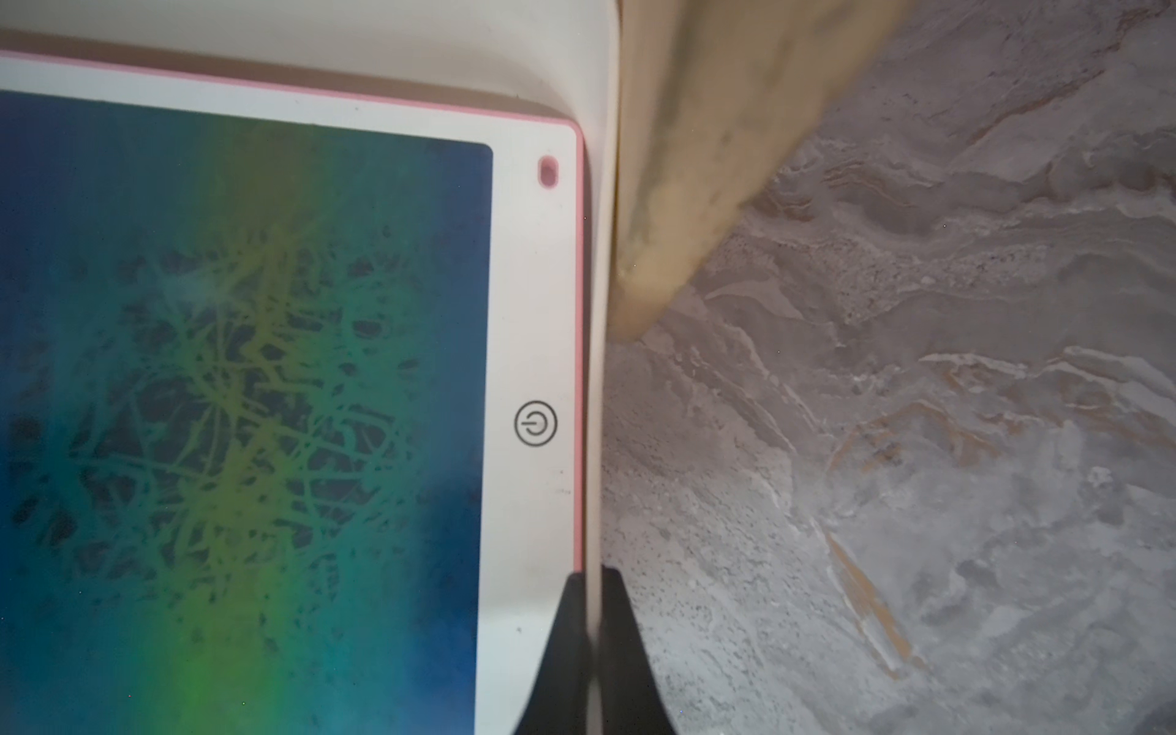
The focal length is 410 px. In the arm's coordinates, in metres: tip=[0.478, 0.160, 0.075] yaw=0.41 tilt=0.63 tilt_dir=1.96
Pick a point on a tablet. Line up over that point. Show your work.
Tablet: pixel (291, 271)
Spot straight below the gripper: (588, 536)
Gap right in the image ≈ -0.086 m
Gap up in the image ≈ 0.076 m
Image right, in the arm's axes = (cos(yaw), sin(yaw)) = (cos(0.41), sin(0.41)) = (0.917, 0.399)
Image up, in the arm's axes = (-sin(yaw), cos(yaw)) = (-0.399, 0.917)
Move = gap right * image right + gap up * image up = -0.086 * (0.917, 0.399) + 0.076 * (-0.399, 0.917) = (-0.109, 0.035) m
Goal = tip + move = (0.478, 0.160) + (-0.109, 0.035) = (0.369, 0.195) m
Length of the move = sqrt((-0.109)^2 + 0.035^2) = 0.114 m
Lined up before moving (within 0.02 m)? 0.114 >= 0.02, so no
